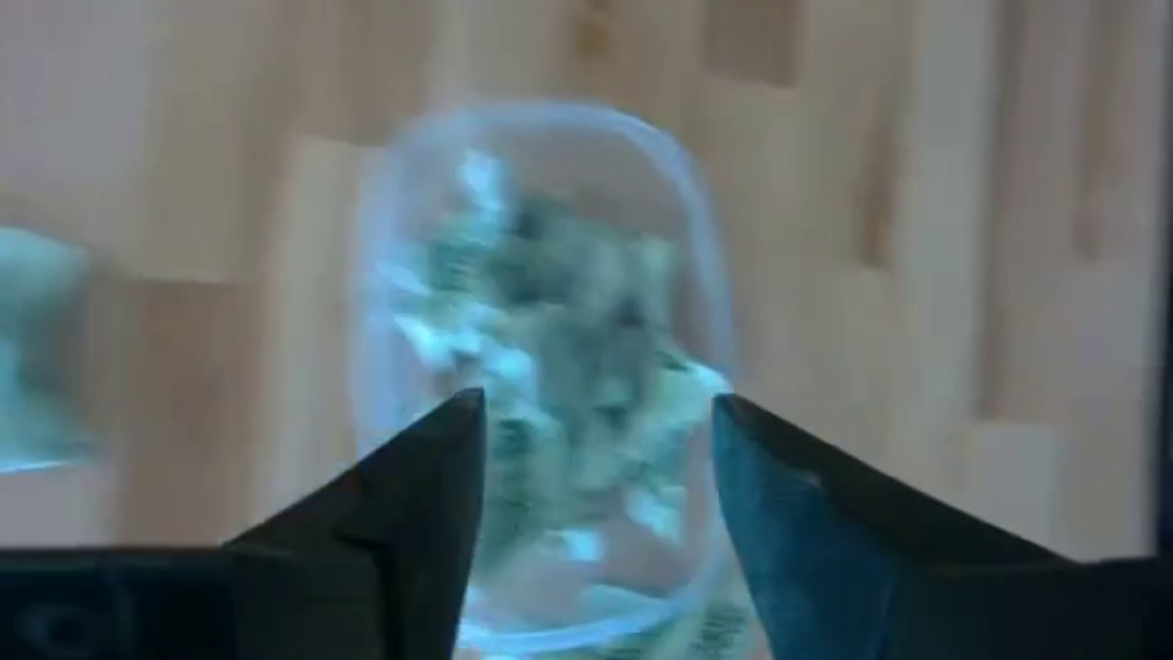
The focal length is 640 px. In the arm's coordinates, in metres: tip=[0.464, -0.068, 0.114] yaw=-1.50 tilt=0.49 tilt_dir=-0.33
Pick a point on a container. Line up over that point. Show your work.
Container: at (537, 351)
Going straight down, the gripper lands at: (520, 405)
Offset right in the image ≈ 0.005 m
Offset up in the image ≈ 0.018 m
Image right, in the arm's axes = (cos(yaw), sin(yaw)) = (cos(-1.50), sin(-1.50)) = (0.071, -0.997)
Image up, in the arm's axes = (-sin(yaw), cos(yaw)) = (0.997, 0.071)
Move = offset right × image right + offset up × image up = 0.005 × (0.071, -0.997) + 0.018 × (0.997, 0.071) = (0.018, -0.004) m
Target = tip + move = (0.464, -0.068) + (0.018, -0.004) = (0.482, -0.072) m
Length of the move = √(0.018² + (-0.004)²) = 0.018 m
Lined up before the move (within 0.02 m)? 0.018 < 0.02, so yes
